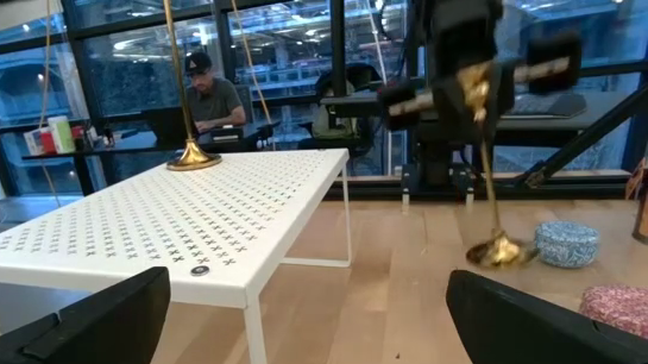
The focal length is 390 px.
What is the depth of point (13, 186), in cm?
392.6
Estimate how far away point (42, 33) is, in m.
3.375
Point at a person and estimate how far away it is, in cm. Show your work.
Pixel: (208, 98)
Endpoints: (187, 98), (232, 84)
Size in pixels = √((232 - 187)² + (98 - 84)²) = 47 px
Actual size ≈ 35.3 cm
Depth = focal length · actual size / size in pixels = 390 · 35.3 / 47 = 292.9 cm
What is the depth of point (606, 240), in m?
0.498
